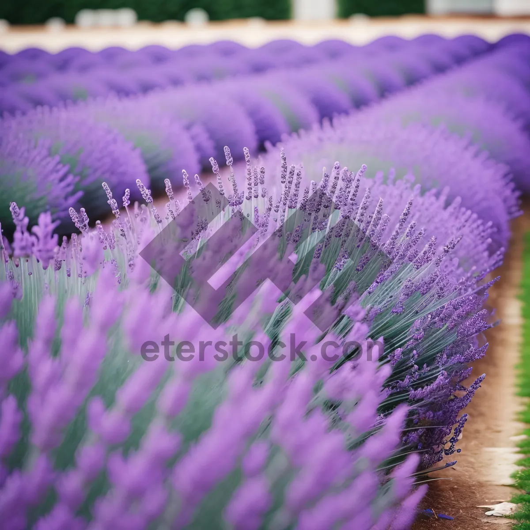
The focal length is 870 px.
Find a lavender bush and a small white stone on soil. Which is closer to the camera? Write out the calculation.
Lavender bush: at (411, 162), depth ≈ 221.1 cm
Small white stone on soil: at (501, 509), depth ≈ 143.9 cm
Comparison: 143.9 < 221.1
Closer: small white stone on soil
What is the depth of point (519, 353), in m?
2.007
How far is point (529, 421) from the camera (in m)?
1.718
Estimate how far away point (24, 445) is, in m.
1.063
